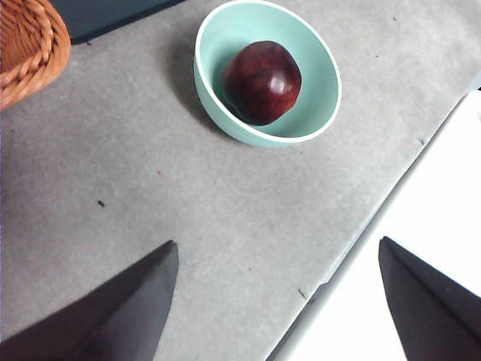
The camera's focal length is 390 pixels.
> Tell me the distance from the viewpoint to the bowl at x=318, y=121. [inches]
The depth is 12.1 inches.
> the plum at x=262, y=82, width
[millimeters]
Around 59 millimeters, I'd say.
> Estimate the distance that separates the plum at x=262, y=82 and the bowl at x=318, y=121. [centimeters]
It's about 5.6 centimeters.
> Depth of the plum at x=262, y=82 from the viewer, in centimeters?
Close to 28.3 centimeters.
